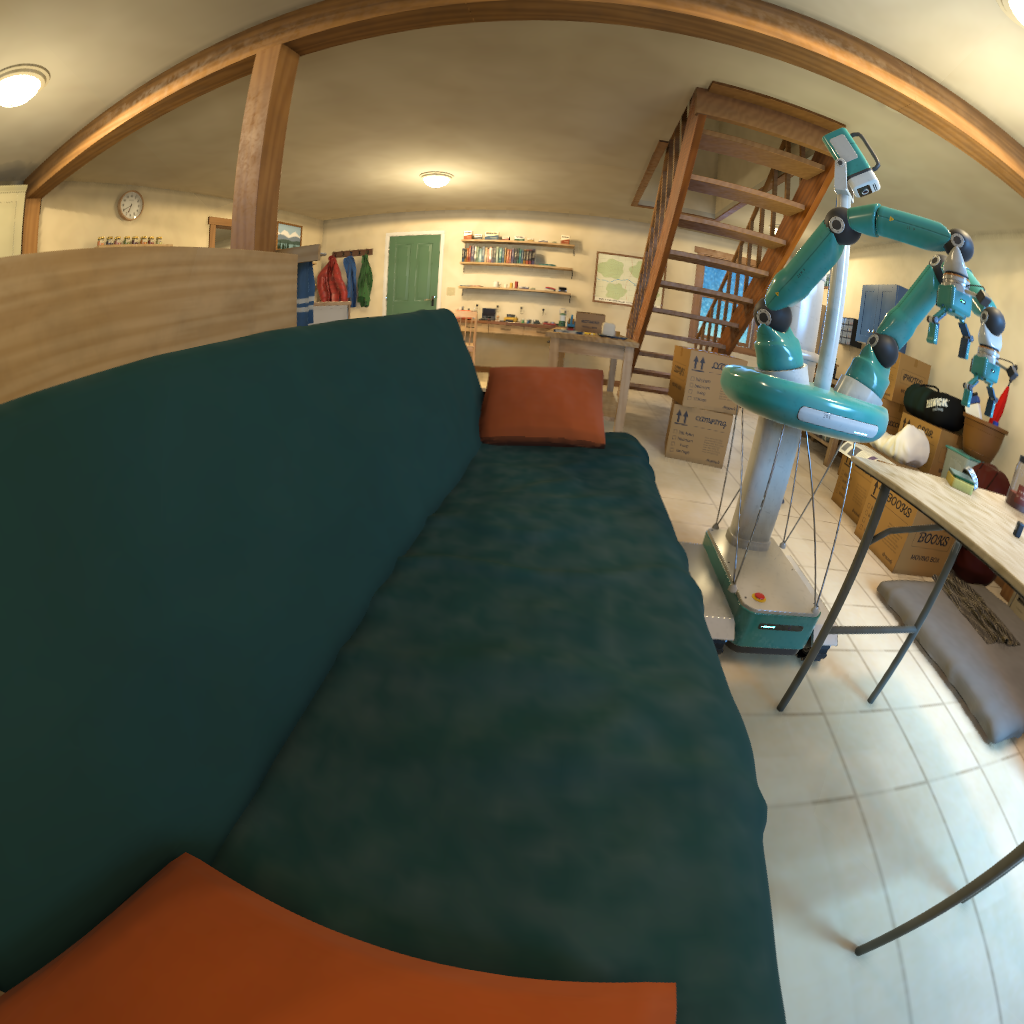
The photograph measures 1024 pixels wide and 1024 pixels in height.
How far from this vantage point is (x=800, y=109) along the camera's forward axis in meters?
1.290

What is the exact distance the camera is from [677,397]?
2.997 m

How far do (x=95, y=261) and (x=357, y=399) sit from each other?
0.720 metres

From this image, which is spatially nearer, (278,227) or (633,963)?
(633,963)

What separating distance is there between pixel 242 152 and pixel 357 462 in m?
1.626

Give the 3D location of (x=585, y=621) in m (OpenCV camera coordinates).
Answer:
(0.109, 0.163, 0.646)

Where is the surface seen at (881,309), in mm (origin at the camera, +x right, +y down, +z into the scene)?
(3389, -1857, 2805)

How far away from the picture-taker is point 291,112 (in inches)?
72.19

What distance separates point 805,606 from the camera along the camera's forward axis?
1.139 metres

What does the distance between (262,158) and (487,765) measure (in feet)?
6.710

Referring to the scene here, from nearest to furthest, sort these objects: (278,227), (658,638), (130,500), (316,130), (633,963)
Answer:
(633,963) < (130,500) < (658,638) < (316,130) < (278,227)

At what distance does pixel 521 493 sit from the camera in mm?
1090

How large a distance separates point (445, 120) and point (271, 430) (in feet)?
10.293

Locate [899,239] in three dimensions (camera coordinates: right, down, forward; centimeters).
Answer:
(81.2, -57.1, 55.7)

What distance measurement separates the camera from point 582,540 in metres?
0.890

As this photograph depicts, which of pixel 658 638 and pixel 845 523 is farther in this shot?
pixel 845 523

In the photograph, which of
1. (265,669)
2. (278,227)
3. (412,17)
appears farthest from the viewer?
(278,227)

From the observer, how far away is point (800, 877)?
58.0 cm

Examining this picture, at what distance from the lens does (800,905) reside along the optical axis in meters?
0.519

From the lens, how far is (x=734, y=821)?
0.336 meters

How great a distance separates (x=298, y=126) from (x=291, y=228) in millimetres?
3253

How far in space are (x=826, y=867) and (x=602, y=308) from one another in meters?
6.077

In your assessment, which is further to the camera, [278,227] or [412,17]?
[278,227]
